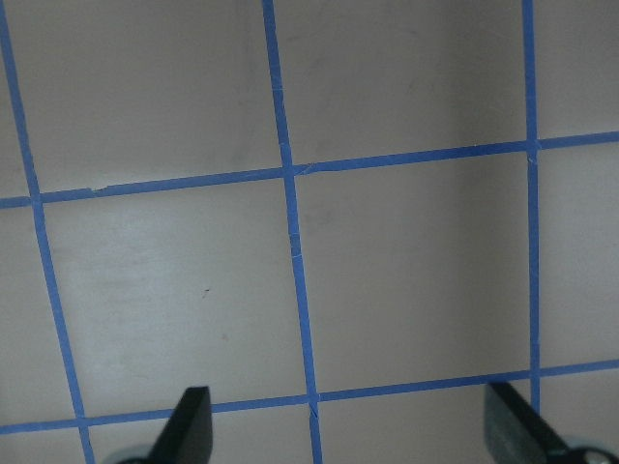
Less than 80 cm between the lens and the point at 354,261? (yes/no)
Yes.
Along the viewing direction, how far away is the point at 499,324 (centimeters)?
Roughly 47.1 cm from the viewpoint.
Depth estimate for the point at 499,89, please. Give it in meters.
Around 0.430 m.
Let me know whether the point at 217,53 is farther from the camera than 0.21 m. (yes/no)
Yes.
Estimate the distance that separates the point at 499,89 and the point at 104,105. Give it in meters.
Approximately 0.375 m.
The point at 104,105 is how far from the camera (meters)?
The point at 104,105 sits about 0.424 m away.
